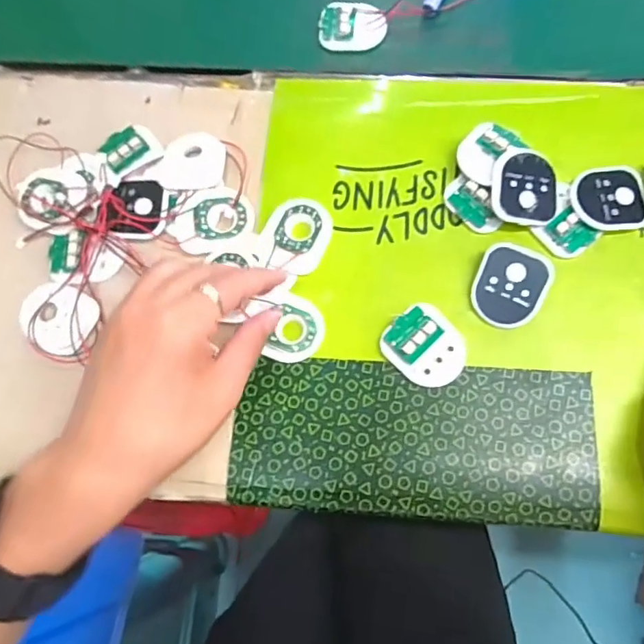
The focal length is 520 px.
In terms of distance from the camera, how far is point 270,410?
0.366m

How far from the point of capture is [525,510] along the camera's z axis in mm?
332

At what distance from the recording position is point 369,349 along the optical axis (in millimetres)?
371

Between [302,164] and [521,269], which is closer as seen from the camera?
[521,269]

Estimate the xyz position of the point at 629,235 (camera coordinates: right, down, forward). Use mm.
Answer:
(231, -65, 376)

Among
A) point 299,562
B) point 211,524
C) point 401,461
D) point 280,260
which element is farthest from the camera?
point 211,524

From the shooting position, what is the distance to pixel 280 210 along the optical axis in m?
0.399

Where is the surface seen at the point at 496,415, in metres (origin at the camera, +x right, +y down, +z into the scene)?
(0.120, 0.065, 0.350)

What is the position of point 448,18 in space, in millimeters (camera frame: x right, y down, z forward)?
(116, -277, 465)

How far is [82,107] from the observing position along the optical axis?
451 millimetres

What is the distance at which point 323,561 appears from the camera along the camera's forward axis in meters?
0.470

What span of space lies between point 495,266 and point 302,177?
0.165 metres

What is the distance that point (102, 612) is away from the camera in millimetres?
551

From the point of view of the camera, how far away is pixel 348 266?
39.0 cm

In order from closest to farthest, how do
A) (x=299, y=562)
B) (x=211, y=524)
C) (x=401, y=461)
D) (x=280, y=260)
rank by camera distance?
(x=401, y=461) → (x=280, y=260) → (x=299, y=562) → (x=211, y=524)

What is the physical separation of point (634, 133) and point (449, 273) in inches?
7.52

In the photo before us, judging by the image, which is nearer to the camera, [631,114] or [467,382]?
[467,382]

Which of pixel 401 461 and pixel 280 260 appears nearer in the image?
pixel 401 461

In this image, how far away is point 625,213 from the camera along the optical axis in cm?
36.7

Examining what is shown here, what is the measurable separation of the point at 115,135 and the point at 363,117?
20.2 cm

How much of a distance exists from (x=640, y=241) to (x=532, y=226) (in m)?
0.083

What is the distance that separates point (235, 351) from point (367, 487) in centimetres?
13.4

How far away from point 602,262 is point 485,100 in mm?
160
